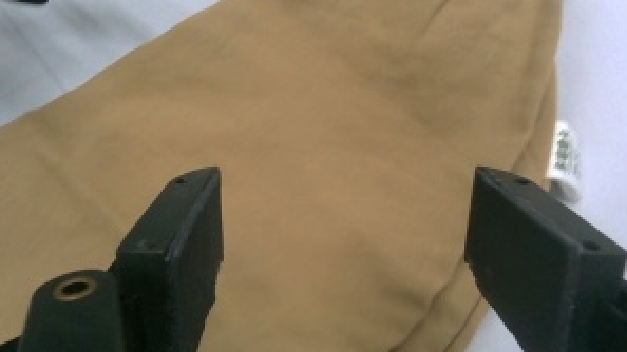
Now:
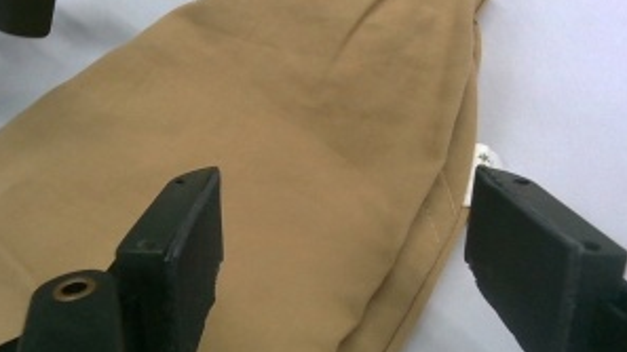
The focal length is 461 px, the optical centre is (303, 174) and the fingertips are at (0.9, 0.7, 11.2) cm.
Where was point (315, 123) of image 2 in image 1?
[400, 93]
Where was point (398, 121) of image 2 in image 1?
[484, 94]
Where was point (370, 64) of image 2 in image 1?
[458, 38]
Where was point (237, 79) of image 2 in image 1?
[320, 47]
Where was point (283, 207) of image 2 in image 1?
[367, 172]
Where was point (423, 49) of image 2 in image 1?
[510, 26]
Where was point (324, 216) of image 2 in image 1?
[408, 182]
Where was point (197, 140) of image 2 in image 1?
[279, 104]
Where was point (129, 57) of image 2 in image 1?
[211, 22]
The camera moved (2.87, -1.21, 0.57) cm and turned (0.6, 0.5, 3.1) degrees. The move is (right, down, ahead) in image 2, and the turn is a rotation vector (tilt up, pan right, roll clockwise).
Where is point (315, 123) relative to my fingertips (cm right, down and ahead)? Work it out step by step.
Match in image 1: (400, 93)
Lens distortion: small
Without the rotation = (400, 93) rotated by (-0.6, -0.5, -3.1) degrees = (391, 93)
Parallax in x = 391 - 315 = 76 px
Pixels from centre = 391 - 303 = 88 px
Depth = (focal length * move right - pixels from centre * move ahead) / parallax = (461 * 2.87 - 88 * 0.57) / 76 = (1323.07 - 50.16) / 76 = 1272.91 / 76 = 16.7 cm
Right of the camera = (x - centre x) * depth / focal length = (315 - 303) * 16.7 / 461 = 0.4 cm
Down from the camera = (y - centre y) * depth / focal length = (123 - 174) * 16.7 / 461 = -1.8 cm
From the fingertips = (right, down, depth) - fingertips = (0.4, -1.8, 16.7) - (0.9, 0.7, 11.2) = (-0.5, -2.5, 5.5) cm
Is that point where the fingertips would close? no
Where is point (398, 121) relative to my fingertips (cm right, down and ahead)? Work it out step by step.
Match in image 1: (484, 94)
Lens distortion: small
Without the rotation = (484, 94) rotated by (-0.6, -0.5, -3.1) degrees = (475, 90)
Parallax in x = 475 - 398 = 77 px
Pixels from centre = 475 - 303 = 172 px
Depth = (focal length * move right - pixels from centre * move ahead) / parallax = (461 * 2.87 - 172 * 0.57) / 77 = (1323.07 - 98.04) / 77 = 1225.03 / 77 = 15.9 cm
Right of the camera = (x - centre x) * depth / focal length = (398 - 303) * 15.9 / 461 = 3.3 cm
Down from the camera = (y - centre y) * depth / focal length = (121 - 174) * 15.9 / 461 = -1.8 cm
From the fingertips = (right, down, depth) - fingertips = (3.3, -1.8, 15.9) - (0.9, 0.7, 11.2) = (2.4, -2.5, 4.7) cm
Is that point where the fingertips would close? no
